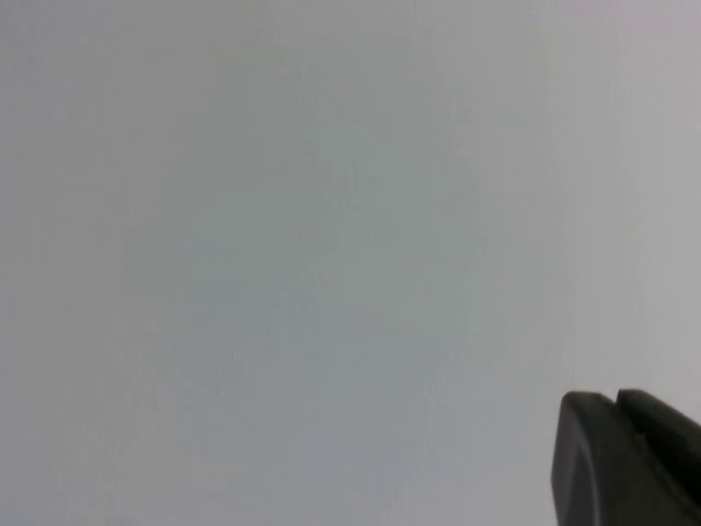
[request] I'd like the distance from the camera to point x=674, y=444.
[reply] Roughly 9.0 centimetres.
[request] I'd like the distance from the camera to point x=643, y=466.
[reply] Roughly 8.4 centimetres.
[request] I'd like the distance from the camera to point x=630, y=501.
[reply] Roughly 7.7 centimetres.
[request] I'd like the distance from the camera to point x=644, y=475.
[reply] Roughly 8.2 centimetres.
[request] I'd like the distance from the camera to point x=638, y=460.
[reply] Roughly 8.6 centimetres.
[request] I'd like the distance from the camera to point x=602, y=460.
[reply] Roughly 8.7 centimetres.
